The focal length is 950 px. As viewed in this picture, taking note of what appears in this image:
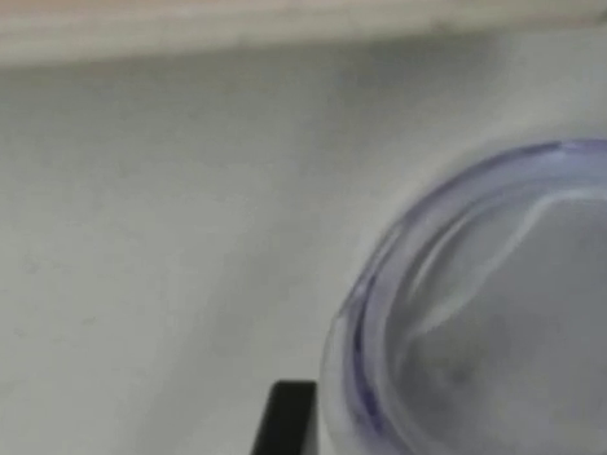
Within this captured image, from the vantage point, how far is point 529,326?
0.176m

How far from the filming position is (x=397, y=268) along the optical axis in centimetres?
17.2

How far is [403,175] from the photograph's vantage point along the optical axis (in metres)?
0.166

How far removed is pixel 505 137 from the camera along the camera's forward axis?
0.164 metres

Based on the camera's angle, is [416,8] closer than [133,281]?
Yes

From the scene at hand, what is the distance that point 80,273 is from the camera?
0.564 feet

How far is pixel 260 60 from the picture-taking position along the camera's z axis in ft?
0.523

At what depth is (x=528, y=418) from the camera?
0.183 metres

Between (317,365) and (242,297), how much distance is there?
0.019 metres

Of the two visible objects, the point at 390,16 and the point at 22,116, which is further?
the point at 22,116

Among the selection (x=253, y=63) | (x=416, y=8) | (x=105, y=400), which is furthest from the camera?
(x=105, y=400)

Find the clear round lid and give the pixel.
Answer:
(548, 338)

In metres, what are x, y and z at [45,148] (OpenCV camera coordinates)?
(-0.042, -0.013, 0.165)

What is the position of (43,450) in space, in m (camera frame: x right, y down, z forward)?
(-0.050, 0.043, 0.184)

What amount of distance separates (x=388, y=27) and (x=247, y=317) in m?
0.088

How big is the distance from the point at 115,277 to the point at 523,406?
0.266 ft

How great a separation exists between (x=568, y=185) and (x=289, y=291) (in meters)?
0.054

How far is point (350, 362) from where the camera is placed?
0.584 ft
